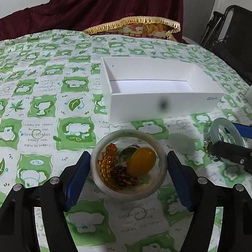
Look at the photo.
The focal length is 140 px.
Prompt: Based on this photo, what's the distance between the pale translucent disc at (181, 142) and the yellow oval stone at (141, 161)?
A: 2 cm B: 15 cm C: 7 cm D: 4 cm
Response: C: 7 cm

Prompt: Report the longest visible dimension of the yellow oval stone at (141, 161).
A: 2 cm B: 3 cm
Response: B: 3 cm

